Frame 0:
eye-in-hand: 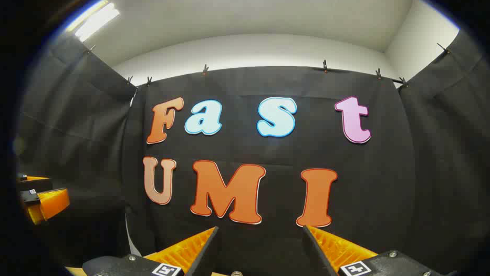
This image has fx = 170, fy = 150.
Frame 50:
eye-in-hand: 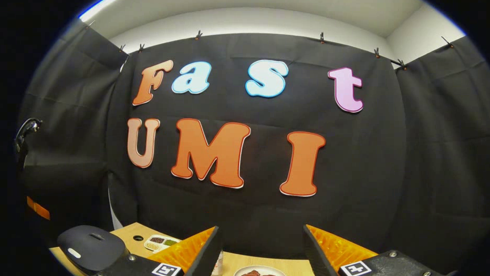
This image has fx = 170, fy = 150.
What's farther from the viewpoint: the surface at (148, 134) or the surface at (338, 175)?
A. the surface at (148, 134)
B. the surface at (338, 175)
A
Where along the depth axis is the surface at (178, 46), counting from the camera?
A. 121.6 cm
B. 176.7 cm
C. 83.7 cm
C
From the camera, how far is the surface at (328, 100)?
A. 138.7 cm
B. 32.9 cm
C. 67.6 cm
C
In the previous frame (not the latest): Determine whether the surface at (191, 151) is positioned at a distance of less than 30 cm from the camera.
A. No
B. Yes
A
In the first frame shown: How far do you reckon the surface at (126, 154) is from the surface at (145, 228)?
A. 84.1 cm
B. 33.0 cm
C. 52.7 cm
C
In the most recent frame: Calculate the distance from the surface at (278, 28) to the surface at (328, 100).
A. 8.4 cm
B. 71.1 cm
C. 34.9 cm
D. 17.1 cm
B
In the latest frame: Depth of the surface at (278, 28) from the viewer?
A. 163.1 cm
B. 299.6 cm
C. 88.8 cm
C
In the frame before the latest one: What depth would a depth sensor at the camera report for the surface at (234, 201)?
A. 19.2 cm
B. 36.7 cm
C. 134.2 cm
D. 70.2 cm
D
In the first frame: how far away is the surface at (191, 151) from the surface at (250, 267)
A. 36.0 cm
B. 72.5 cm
B
